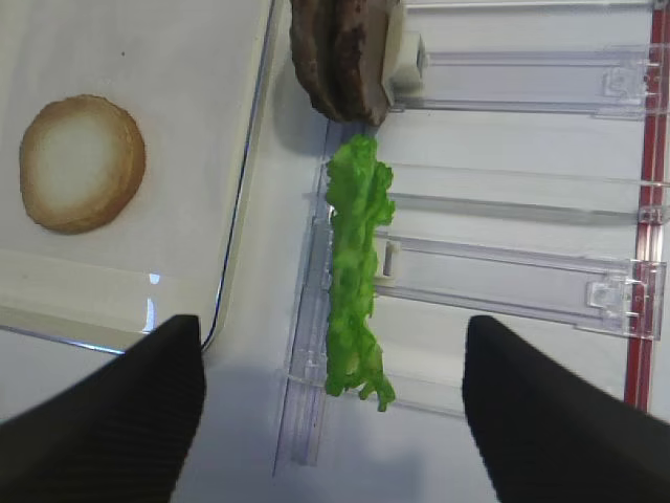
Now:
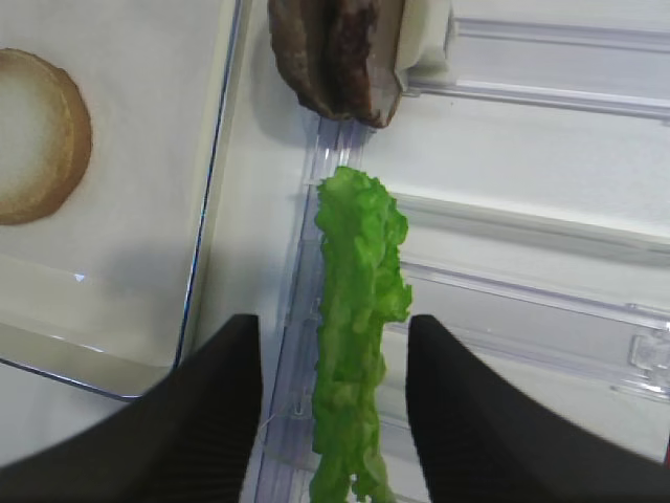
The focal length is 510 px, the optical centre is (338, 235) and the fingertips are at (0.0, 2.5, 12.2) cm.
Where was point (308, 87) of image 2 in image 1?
[318, 87]
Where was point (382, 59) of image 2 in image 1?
[372, 73]
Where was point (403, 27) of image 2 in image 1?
[386, 50]
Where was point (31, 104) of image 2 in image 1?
[99, 133]
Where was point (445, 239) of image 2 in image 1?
[430, 217]
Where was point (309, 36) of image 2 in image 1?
[318, 49]
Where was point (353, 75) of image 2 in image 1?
[349, 74]
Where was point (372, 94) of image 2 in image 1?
[364, 92]
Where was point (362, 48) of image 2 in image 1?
[355, 54]
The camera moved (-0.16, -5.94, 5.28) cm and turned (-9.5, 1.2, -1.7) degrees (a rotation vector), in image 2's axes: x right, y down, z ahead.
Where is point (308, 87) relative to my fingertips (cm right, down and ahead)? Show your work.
In image 1: (318, 87)
Lens distortion: small
Without the rotation = (318, 87) rotated by (9.5, -1.2, 1.7) degrees = (312, -11)
Parallax in y = -11 - 87 = -98 px
Pixels from centre = -11 - 235 = -246 px
Depth = (focal length * move down - pixels from centre * move ahead) / parallax = (510 * (-5.94) - (-246) * 5.28) / (-98) = (-3029.4 - (-1298.88)) / (-98) = -1730.52 / (-98) = 17.7 cm
Right of the camera = (x - centre x) * depth / focal length = (308 - 338) * 17.7 / 510 = -1.0 cm
Down from the camera = (y - centre y) * depth / focal length = (87 - 235) * 17.7 / 510 = -5.1 cm
From the fingertips = (right, down, depth) - fingertips = (-1.0, -5.1, 17.7) - (0.0, 2.5, 12.2) = (-1.0, -7.6, 5.5) cm
Is that point where the fingertips would close? no
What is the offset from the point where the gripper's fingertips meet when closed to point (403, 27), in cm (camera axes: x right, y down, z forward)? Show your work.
In image 1: (386, 50)
Lens distortion: small
Without the rotation = (386, 50) rotated by (9.5, -1.2, 1.7) degrees = (386, -51)
Parallax in y = -51 - 27 = -78 px
Pixels from centre = -51 - 235 = -286 px
Depth = (focal length * move down - pixels from centre * move ahead) / parallax = (510 * (-5.94) - (-286) * 5.28) / (-78) = (-3029.4 - (-1510.08)) / (-78) = -1519.32 / (-78) = 19.5 cm
Right of the camera = (x - centre x) * depth / focal length = (403 - 338) * 19.5 / 510 = 2.5 cm
Down from the camera = (y - centre y) * depth / focal length = (27 - 235) * 19.5 / 510 = -8.0 cm
From the fingertips = (right, down, depth) - fingertips = (2.5, -8.0, 19.5) - (0.0, 2.5, 12.2) = (2.5, -10.5, 7.3) cm
Is that point where the fingertips would close? no
